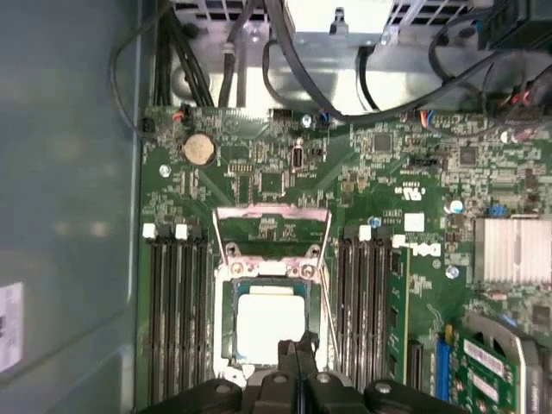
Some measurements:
(1) Distance from camera: which is greater, the motherboard @ (x=387, y=147) or the surface at (x=70, y=283)?
Solution: The motherboard @ (x=387, y=147).
(2) What is the distance between the camera and the cpu @ (x=269, y=323)?
Solution: 0.221 meters.
(3) what is distance of the surface at (x=242, y=218) to the camera
Solution: 0.229 meters.
(4) What's the as-the-crow-flies distance from the surface at (x=480, y=159) to the motherboard @ (x=387, y=147)?
Solution: 0.064 meters.
